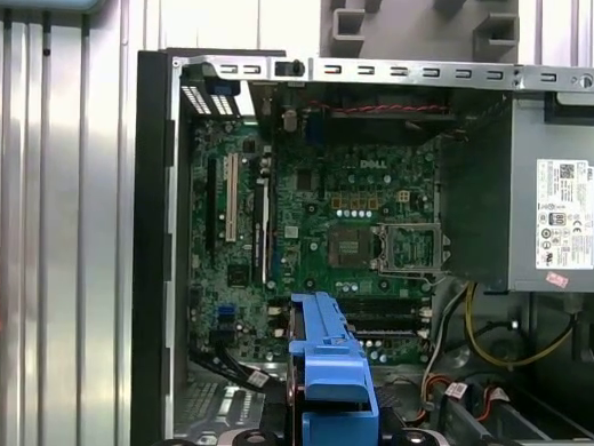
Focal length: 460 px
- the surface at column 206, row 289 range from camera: 0.45 metres
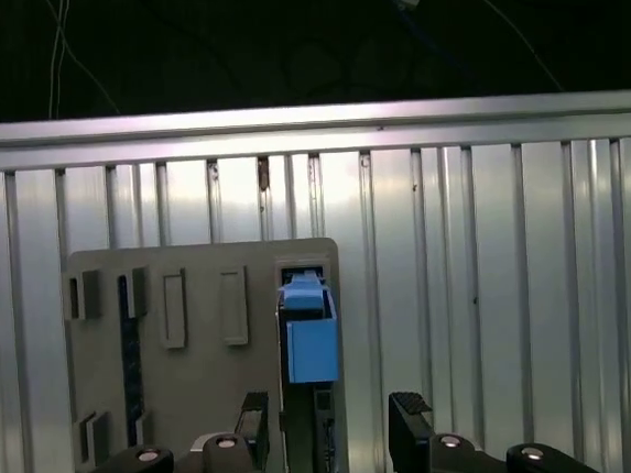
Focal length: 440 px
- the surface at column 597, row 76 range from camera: 1.19 metres
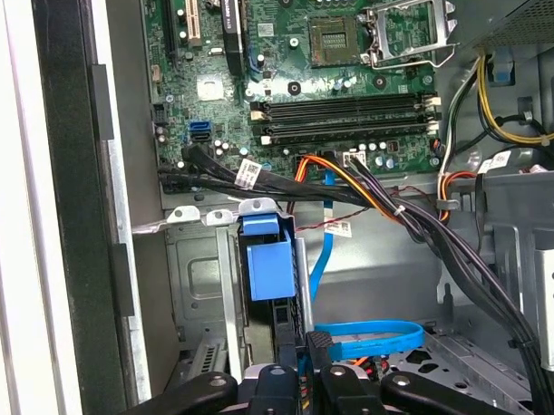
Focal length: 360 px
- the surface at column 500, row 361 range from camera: 0.27 metres
